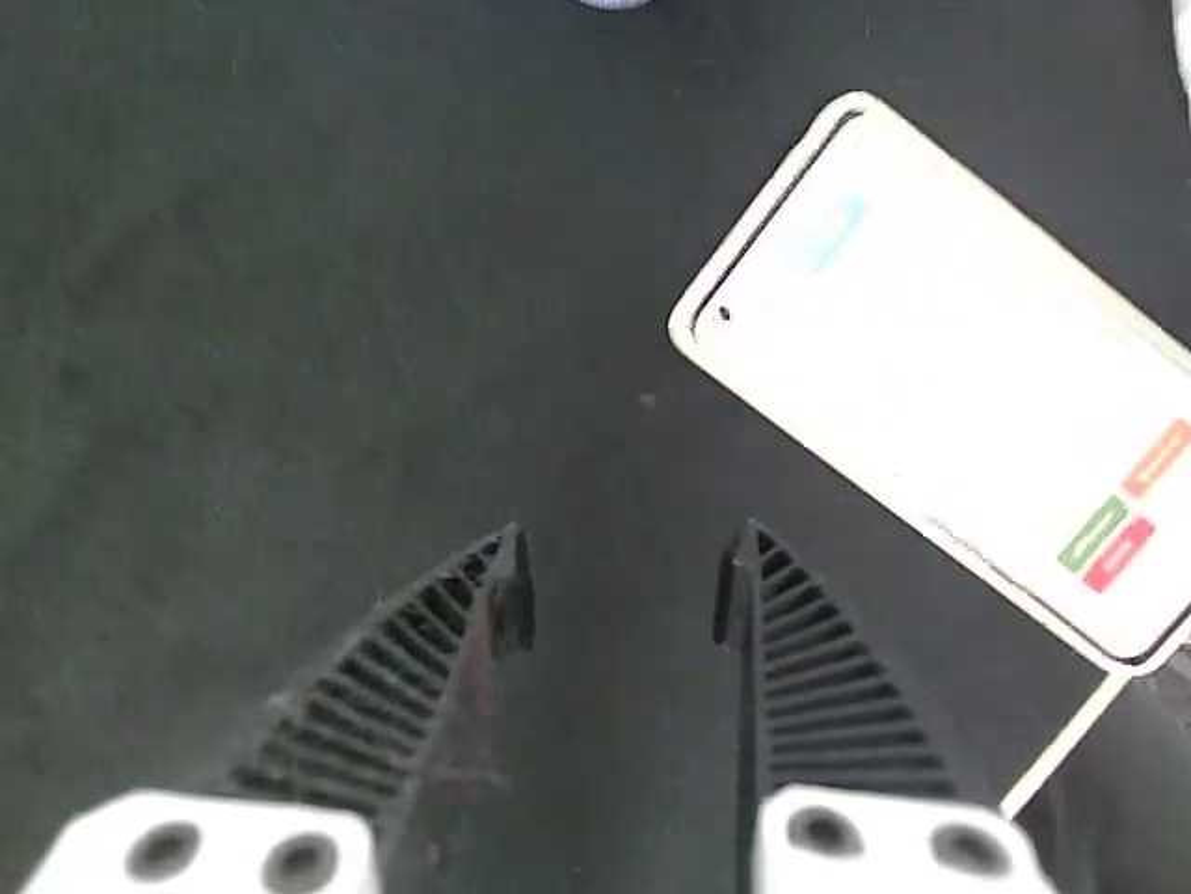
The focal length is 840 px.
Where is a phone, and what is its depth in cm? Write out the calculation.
Location: (959, 373)
Edge pixels: (897, 513), (1086, 268)
Apparent size = sqrt((1086 - 897)^2 + (513 - 268)^2) = 309 px
True size ≈ 8.0 cm
Depth = focal length * true size / apparent size = 840 * 8.0 / 309 = 21.7 cm
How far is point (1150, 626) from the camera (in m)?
0.233
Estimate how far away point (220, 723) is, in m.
0.244
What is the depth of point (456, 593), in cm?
11.7
